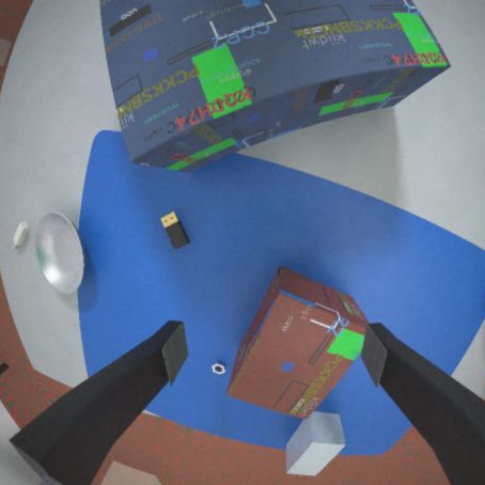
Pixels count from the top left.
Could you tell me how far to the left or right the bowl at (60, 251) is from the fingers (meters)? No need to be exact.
0.24 m left, more or less.
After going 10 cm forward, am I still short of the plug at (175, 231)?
nope
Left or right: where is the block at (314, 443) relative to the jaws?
For the block at (314, 443), it's right.
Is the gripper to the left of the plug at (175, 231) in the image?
nope
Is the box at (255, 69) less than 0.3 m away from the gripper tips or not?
yep
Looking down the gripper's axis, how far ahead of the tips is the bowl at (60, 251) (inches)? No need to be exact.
Still 3 in.
